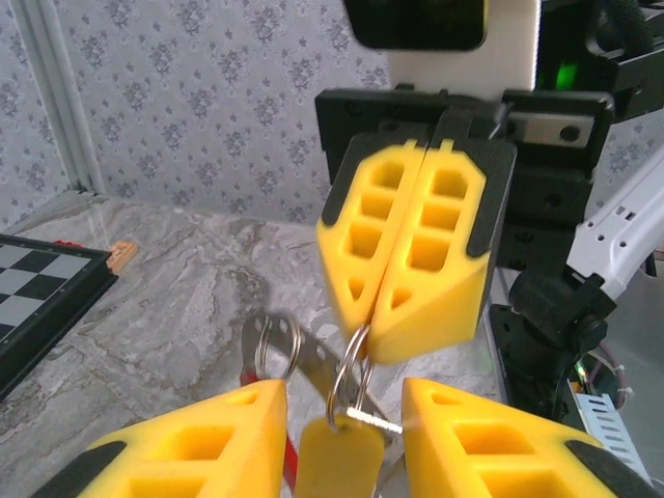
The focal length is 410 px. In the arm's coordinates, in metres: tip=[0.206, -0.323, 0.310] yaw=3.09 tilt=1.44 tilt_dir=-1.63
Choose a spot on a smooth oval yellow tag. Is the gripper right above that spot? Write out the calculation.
Smooth oval yellow tag: at (339, 462)
Spot straight below the gripper: (338, 443)
Gap right in the image ~ 0.001 m
Gap up in the image ~ 0.001 m
Image right, in the arm's axes = (cos(yaw), sin(yaw)) = (cos(3.09), sin(3.09)) = (-0.999, 0.052)
Image up, in the arm's axes = (-sin(yaw), cos(yaw)) = (-0.052, -0.999)
Move = gap right * image right + gap up * image up = 0.001 * (-0.999, 0.052) + 0.001 * (-0.052, -0.999) = (-0.001, -0.001) m
Goal = tip + move = (0.206, -0.323) + (-0.001, -0.001) = (0.205, -0.324) m
Distance to move = sqrt((-0.001)**2 + (-0.001)**2) = 0.001 m
Lined up (within 0.02 m)? 0.001 < 0.02, so yes
